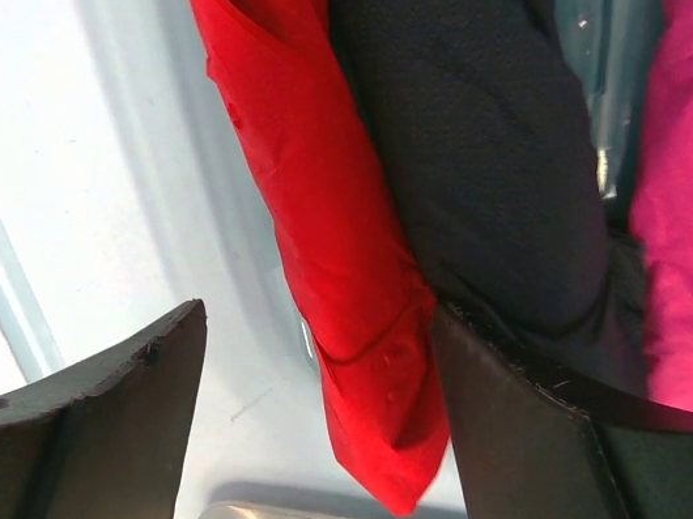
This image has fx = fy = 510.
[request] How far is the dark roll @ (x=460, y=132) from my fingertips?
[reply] 6.6cm
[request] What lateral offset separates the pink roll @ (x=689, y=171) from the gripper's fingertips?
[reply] right: 7.6cm
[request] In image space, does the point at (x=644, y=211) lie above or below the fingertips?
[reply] above
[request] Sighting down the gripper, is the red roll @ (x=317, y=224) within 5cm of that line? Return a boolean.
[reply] true
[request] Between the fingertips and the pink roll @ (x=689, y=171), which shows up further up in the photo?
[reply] the pink roll @ (x=689, y=171)
